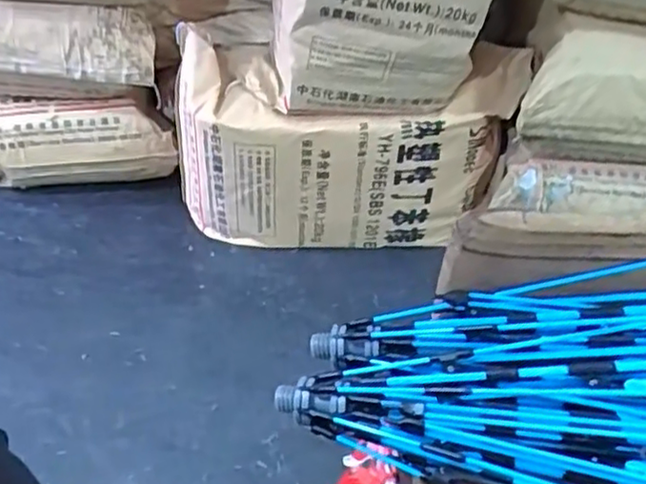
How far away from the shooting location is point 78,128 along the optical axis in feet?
5.51

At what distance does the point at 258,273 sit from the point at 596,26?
0.90 m

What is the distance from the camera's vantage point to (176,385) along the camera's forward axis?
1.29 meters

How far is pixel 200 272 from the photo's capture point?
155.7 centimetres

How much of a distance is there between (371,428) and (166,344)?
1118 millimetres

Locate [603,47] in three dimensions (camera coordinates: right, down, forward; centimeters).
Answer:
(54.1, -37.6, 131.9)

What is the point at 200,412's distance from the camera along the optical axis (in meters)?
1.23

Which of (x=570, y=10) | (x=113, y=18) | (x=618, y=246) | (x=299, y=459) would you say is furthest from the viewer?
(x=113, y=18)

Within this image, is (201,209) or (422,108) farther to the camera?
(201,209)

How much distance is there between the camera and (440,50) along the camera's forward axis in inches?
51.12

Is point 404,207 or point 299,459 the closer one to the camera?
point 299,459

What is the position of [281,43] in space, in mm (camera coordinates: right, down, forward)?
(-84, -401, 1379)

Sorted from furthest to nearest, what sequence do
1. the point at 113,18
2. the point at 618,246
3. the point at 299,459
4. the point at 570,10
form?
the point at 113,18
the point at 570,10
the point at 299,459
the point at 618,246

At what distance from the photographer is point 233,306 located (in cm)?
153.0

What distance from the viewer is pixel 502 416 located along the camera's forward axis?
0.31 metres

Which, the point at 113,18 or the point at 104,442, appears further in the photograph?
the point at 113,18

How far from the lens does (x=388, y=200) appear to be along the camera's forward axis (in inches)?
60.07

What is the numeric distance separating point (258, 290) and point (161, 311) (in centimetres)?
24.2

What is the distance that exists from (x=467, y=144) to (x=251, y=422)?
726mm

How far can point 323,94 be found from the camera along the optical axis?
132.8 centimetres

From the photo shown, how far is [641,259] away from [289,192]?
3.937 ft

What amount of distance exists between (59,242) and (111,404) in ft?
1.63

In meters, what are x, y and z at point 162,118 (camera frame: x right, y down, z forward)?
(-0.394, -0.303, 1.679)
